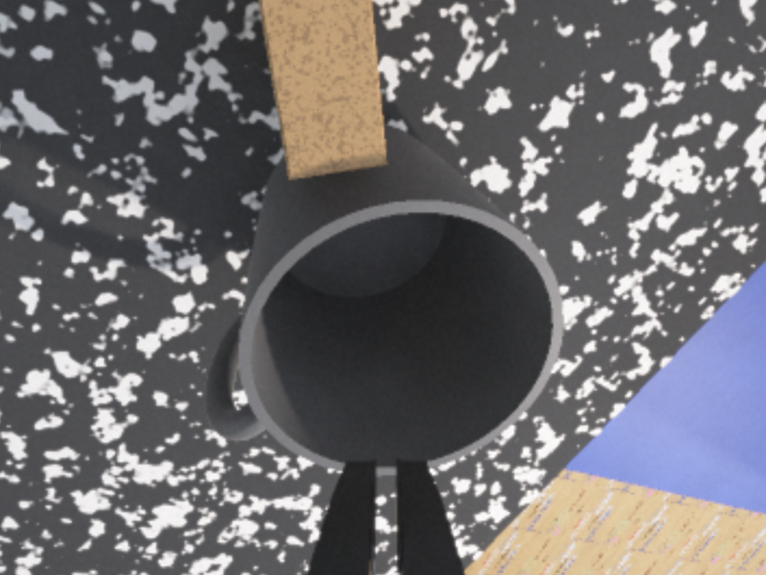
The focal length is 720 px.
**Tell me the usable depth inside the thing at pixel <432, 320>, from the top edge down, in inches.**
3.5 inches.

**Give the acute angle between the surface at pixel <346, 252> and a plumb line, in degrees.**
90 deg.

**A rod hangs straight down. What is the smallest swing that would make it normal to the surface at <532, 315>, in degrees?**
86 deg.

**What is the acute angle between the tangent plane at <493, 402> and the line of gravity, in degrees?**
3 deg.

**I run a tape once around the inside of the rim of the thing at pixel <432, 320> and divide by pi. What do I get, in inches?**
3.4 inches.

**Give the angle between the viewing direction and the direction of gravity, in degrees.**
32 deg.

